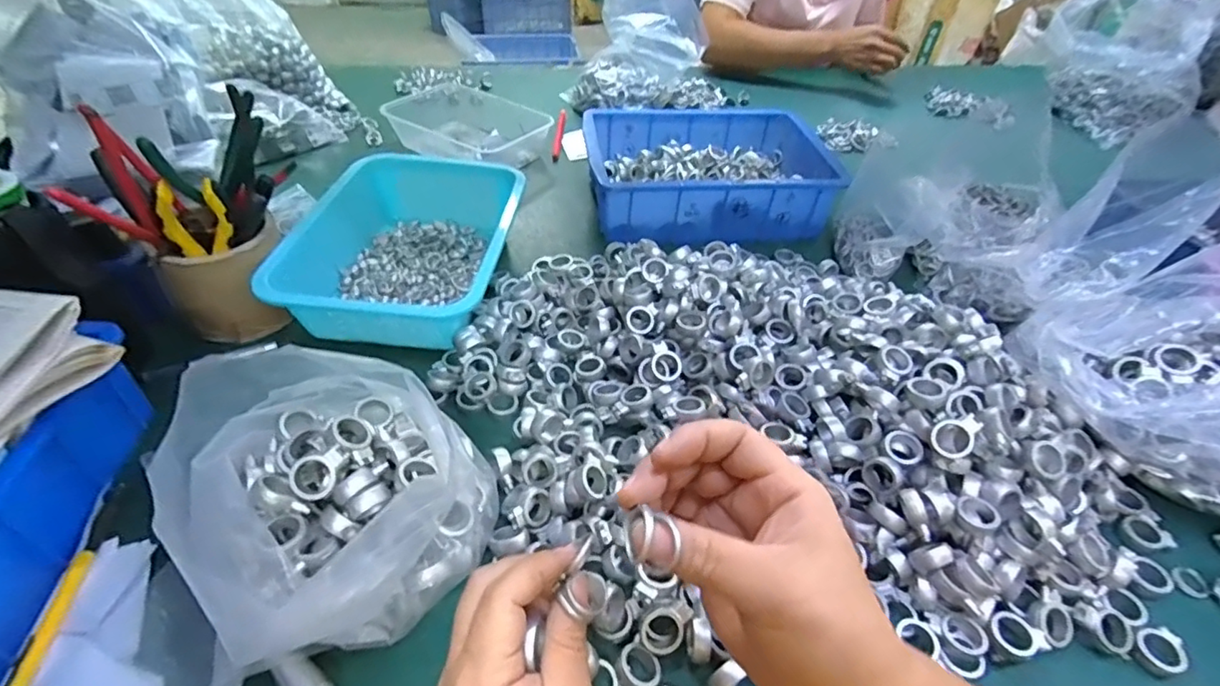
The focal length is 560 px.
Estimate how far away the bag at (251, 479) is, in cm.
34.4
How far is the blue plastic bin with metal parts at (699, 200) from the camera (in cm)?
71.7
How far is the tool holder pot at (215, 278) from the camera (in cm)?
50.7
